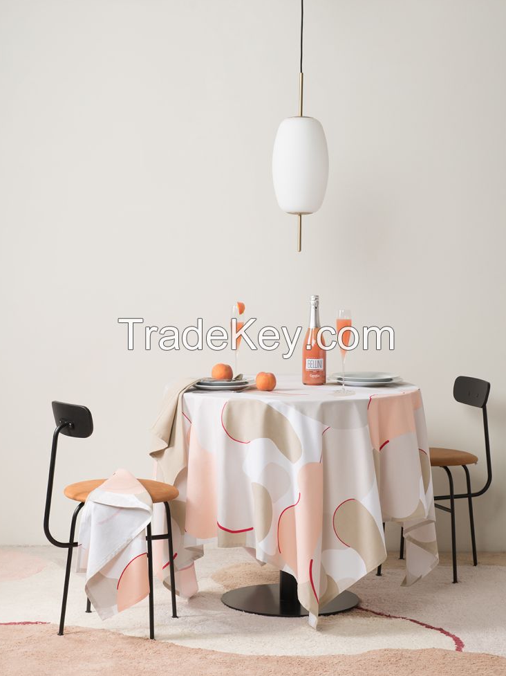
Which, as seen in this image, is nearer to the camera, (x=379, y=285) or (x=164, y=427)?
(x=164, y=427)

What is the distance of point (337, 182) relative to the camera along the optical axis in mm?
3610

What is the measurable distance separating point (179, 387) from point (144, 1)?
1.92 m

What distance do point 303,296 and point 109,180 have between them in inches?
40.6

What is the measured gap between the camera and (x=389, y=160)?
11.8 ft

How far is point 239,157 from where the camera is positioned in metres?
3.60

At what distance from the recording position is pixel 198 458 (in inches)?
101

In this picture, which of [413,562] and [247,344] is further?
[247,344]

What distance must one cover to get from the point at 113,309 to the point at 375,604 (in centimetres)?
174

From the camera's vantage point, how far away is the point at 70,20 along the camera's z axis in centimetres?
359

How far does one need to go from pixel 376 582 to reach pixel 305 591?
697mm

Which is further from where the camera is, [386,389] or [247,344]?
[247,344]

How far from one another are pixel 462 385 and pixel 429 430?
29 centimetres

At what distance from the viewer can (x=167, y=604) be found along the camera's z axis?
278 centimetres

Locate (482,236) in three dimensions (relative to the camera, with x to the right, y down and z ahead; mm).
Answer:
(1040, -458, 3591)

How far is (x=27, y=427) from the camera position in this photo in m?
3.66

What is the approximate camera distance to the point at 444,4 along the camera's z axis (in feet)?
11.6

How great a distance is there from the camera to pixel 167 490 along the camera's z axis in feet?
8.40

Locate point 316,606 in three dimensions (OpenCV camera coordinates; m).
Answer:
(0.20, 0.83, 2.45)

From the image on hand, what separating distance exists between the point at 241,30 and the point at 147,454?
6.45 feet

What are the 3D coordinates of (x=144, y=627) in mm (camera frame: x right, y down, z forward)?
(-349, 934, 2558)
